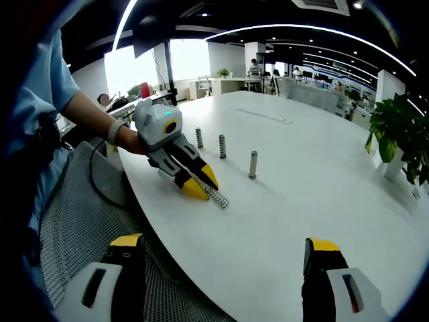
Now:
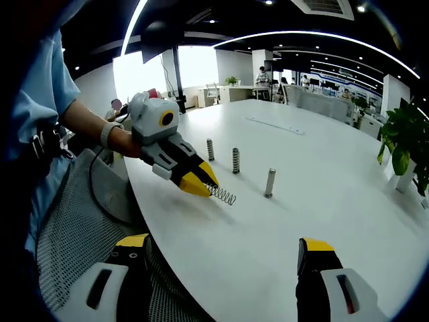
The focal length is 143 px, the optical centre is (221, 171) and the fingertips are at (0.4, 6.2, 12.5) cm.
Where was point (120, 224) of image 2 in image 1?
[116, 207]
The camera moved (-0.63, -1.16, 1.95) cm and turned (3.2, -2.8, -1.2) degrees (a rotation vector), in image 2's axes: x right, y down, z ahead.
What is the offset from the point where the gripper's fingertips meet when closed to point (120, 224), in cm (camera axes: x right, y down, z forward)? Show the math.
Same point in image 1: (116, 207)
Lens distortion: noticeable, but triangulation still works here
Without the rotation = (116, 207) rotated by (-3.2, 2.8, 1.2) degrees = (124, 212)
Parallax in y = 212 - 224 = -12 px
Pixels from centre = 212 - 171 = 41 px
Depth = (focal length * move down - pixels from centre * move ahead) / parallax = (143 * (-1.16) - 41 * 1.95) / (-12) = (-165.88 - 79.95) / (-12) = -245.83 / (-12) = 20.5 cm
Right of the camera: about -18.9 cm
Down from the camera: about 9.9 cm
Offset = (right, down, depth) - fingertips = (-18.9, 9.9, 20.5) - (0.4, 6.2, 12.5) = (-19.3, 3.7, 8.0) cm
Between the fingers? no
